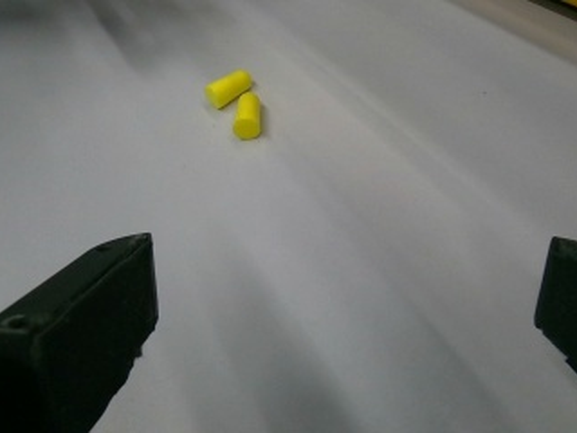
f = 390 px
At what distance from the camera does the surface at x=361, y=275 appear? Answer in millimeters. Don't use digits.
one hundred thirty-nine millimetres

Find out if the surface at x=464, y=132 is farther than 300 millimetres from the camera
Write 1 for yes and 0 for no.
0

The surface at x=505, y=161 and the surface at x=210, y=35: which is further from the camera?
the surface at x=210, y=35

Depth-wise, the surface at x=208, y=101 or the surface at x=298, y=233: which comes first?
the surface at x=298, y=233

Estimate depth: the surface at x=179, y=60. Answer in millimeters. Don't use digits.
two hundred thirty-four millimetres

